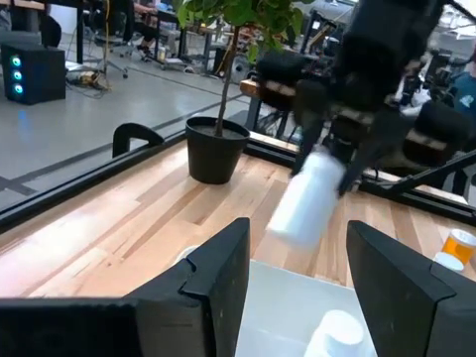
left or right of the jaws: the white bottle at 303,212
right
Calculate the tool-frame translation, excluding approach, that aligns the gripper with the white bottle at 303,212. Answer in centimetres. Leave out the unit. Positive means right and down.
[1.2, 5.2]
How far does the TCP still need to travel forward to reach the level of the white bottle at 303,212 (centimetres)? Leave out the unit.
12.9
